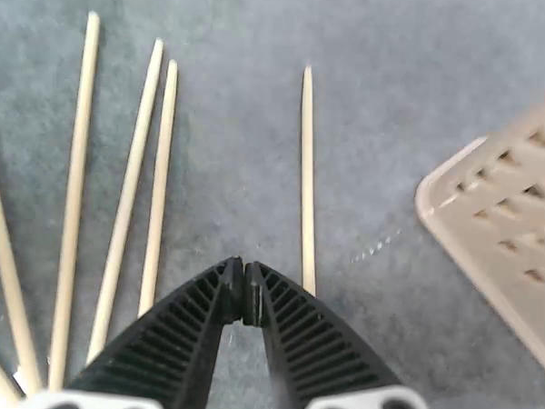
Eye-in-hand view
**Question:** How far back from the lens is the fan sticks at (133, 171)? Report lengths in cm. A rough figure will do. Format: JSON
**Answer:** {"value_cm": 20}

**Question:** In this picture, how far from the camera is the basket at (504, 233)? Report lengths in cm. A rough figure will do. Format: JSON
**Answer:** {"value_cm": 17}

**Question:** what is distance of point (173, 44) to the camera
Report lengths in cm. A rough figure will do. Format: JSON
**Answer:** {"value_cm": 23}

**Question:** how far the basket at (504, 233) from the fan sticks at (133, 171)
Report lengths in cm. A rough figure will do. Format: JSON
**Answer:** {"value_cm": 17}

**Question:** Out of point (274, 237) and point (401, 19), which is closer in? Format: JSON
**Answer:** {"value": "point (274, 237)"}

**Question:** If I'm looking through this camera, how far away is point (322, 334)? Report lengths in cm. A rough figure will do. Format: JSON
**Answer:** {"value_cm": 10}

